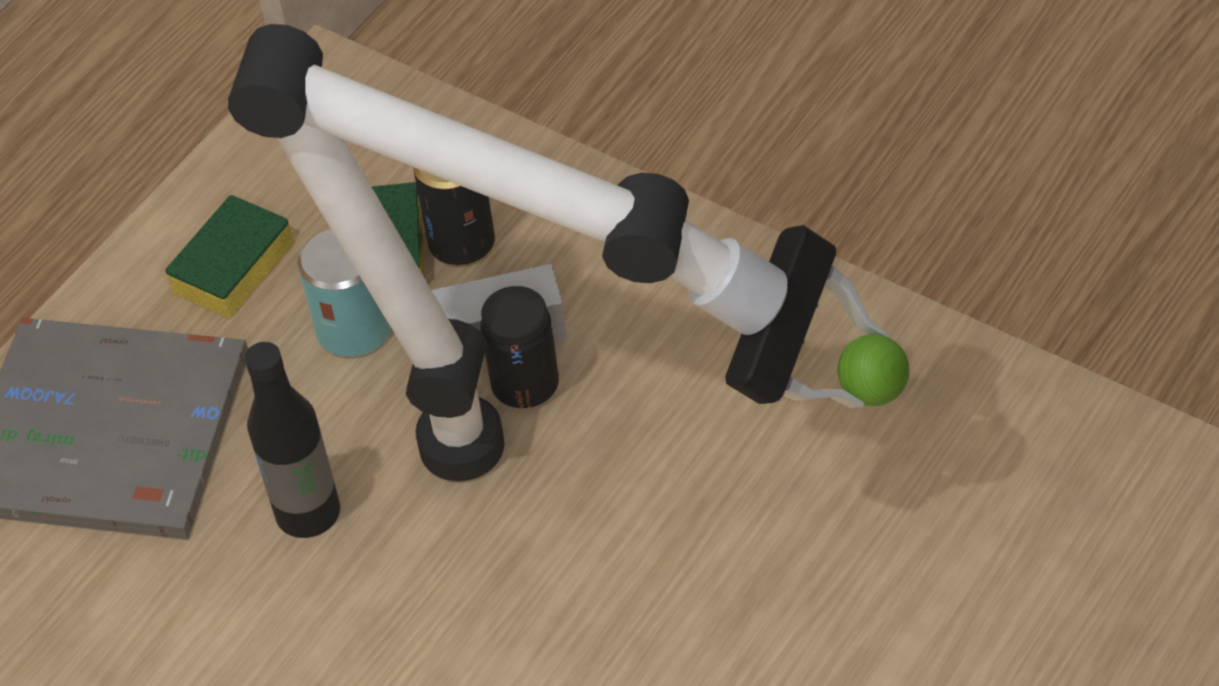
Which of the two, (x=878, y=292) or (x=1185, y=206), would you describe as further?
(x=1185, y=206)

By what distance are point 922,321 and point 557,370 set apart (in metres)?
0.346

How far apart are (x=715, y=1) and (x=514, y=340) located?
163.9 centimetres

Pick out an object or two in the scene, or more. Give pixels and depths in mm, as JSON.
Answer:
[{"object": "bottle", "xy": [289, 448], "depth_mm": 2134}, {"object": "can", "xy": [339, 299], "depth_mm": 2290}]

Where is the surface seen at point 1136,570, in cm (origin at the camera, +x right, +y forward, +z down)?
(45.7, 216.4, 19.7)

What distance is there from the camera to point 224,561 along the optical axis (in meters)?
2.232

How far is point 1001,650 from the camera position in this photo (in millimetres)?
2124

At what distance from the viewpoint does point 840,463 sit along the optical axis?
2253 mm

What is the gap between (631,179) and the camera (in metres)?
1.978

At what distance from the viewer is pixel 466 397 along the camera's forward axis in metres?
2.168

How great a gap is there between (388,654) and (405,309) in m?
0.305

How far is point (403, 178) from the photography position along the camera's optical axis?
2.498 m

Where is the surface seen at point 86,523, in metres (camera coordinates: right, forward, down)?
(-0.472, 2.256, 0.163)

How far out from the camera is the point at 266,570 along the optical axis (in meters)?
2.224

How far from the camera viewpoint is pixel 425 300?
2109 millimetres

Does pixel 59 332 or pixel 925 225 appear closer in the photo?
pixel 59 332

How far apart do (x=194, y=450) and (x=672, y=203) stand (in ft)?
1.879
